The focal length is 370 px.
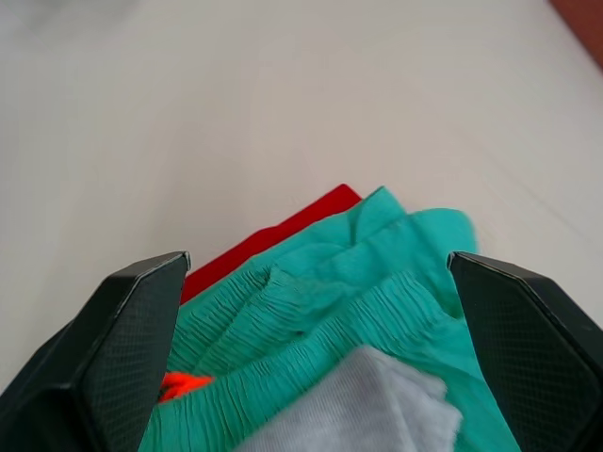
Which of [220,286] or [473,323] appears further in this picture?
[220,286]

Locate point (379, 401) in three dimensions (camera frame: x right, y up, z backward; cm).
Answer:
(2.9, -6.6, -13.6)

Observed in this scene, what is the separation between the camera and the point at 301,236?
0.684 feet

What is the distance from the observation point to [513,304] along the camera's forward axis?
2.86 inches

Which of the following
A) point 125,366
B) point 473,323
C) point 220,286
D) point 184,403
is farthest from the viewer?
point 220,286

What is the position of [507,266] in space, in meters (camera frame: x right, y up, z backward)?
(0.046, -0.010, -0.081)

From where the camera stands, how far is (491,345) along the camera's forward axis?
8.1 cm

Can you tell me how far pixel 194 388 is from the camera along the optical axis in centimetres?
14.9

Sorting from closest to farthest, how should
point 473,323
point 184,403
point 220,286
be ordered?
point 473,323
point 184,403
point 220,286

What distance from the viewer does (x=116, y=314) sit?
0.063m

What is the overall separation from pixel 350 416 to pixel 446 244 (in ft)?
0.370

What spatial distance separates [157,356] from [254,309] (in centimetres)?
9.4

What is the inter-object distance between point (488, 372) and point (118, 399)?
7.6 centimetres

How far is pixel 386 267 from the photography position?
7.88 inches

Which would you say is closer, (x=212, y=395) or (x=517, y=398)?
(x=517, y=398)

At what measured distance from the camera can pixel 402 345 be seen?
0.518ft

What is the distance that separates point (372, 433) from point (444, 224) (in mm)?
128

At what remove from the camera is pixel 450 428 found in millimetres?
139

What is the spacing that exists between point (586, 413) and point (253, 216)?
0.196m

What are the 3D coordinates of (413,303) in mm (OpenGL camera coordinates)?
(49, -36, -163)

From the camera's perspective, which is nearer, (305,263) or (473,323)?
(473,323)

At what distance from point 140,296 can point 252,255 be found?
5.25 inches

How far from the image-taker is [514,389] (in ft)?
0.236
